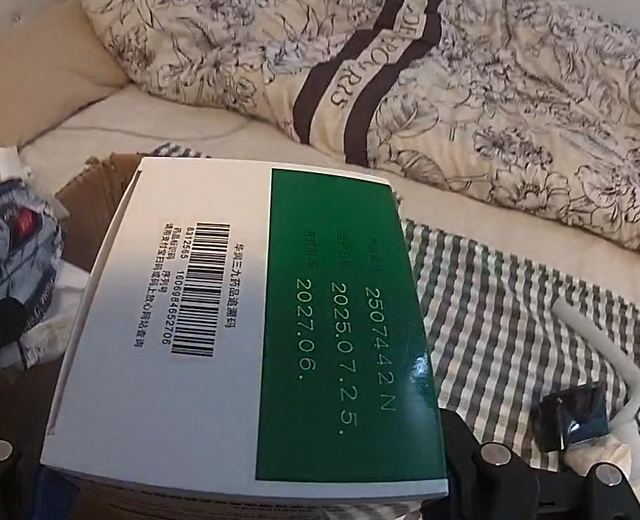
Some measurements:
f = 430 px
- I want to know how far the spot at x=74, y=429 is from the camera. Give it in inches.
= 2.6
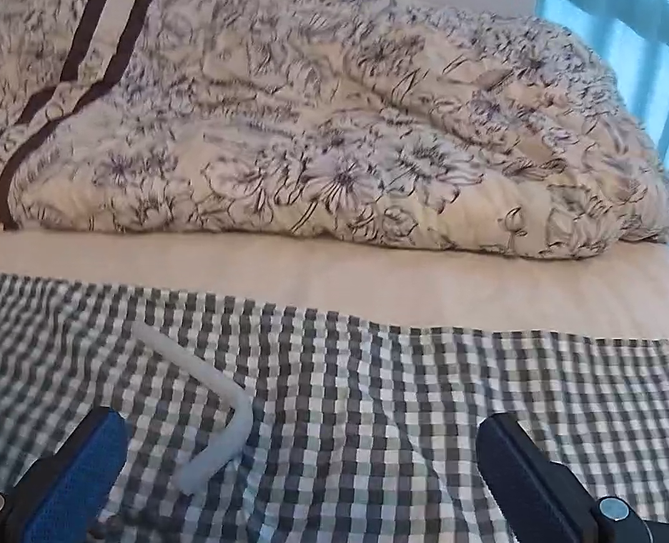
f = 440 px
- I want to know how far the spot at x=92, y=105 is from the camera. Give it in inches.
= 24.2
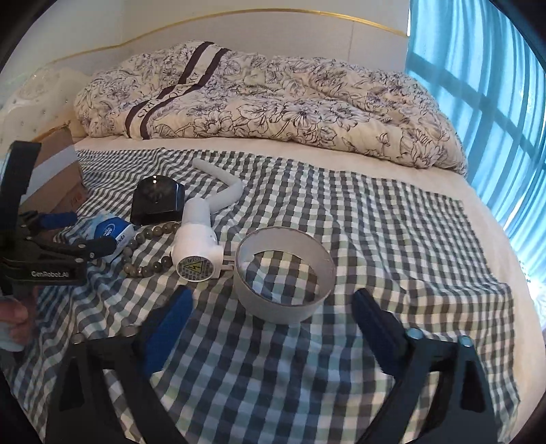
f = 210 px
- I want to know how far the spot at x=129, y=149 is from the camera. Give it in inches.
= 18.0
